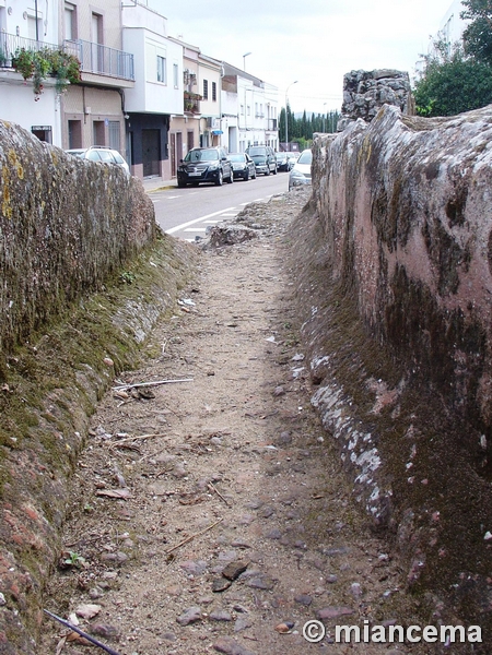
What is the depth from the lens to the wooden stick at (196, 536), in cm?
315.6
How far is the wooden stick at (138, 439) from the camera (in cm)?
411.3
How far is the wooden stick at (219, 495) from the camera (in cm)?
355.0
